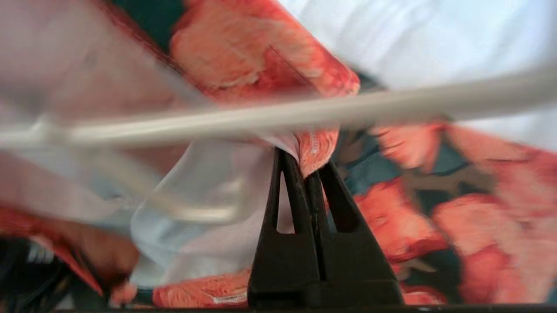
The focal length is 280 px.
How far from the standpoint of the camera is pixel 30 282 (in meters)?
0.442

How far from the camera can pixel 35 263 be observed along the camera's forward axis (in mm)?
442

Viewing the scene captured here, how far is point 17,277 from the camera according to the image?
43.7 centimetres
